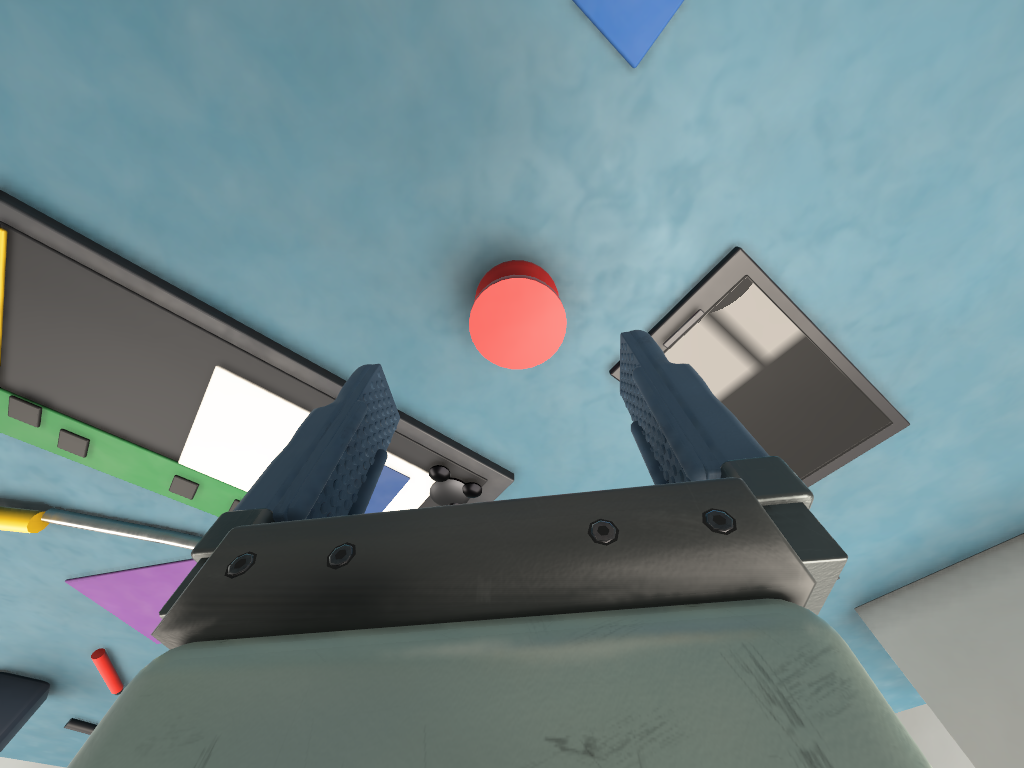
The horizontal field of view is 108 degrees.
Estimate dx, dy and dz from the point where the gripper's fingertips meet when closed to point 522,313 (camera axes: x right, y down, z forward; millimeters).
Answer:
(11, -47, 108)

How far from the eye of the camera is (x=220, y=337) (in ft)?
1.03

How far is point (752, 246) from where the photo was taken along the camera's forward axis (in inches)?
11.35

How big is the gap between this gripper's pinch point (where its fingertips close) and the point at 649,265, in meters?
0.20

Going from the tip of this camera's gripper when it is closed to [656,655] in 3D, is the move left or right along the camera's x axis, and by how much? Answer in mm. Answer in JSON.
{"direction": "right", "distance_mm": 21}

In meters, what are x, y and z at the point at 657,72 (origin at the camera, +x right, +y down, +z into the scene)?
(0.092, -0.196, 0.234)

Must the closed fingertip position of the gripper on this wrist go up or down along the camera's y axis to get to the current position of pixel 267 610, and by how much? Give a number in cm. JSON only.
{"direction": "down", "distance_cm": 3.6}

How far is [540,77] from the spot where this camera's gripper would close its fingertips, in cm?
20.9

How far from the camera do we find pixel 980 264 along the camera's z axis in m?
0.30

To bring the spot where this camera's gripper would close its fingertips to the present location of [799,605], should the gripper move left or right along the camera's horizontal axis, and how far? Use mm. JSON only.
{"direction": "right", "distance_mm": 43}

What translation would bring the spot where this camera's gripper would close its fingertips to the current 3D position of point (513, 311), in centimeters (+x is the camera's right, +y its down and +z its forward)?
(0.5, -4.8, 10.7)

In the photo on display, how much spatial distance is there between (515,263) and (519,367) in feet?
0.26

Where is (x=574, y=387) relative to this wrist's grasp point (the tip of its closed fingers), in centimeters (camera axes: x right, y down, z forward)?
(6.3, 0.6, 20.1)

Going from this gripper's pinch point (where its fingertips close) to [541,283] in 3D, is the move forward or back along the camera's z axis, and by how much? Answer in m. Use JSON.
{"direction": "forward", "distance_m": 0.098}

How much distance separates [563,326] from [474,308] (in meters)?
0.07

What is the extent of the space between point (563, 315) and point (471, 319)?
0.07 metres

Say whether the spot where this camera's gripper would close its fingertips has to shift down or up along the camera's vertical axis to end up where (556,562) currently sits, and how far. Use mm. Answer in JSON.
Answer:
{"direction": "down", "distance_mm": 29}

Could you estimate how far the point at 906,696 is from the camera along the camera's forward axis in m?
0.72

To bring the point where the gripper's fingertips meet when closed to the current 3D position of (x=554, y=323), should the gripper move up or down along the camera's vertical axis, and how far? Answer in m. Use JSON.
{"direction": "up", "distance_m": 0.041}

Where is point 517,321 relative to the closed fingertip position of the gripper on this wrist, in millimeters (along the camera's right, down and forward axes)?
(8, -42, 111)
